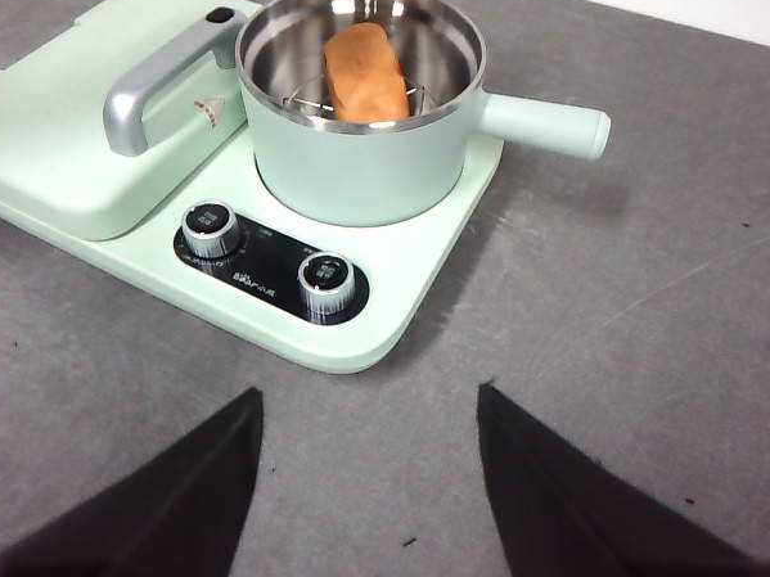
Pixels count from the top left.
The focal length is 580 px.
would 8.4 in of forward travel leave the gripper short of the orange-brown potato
yes

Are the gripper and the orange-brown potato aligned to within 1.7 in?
no

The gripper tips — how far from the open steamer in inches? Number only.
9.1

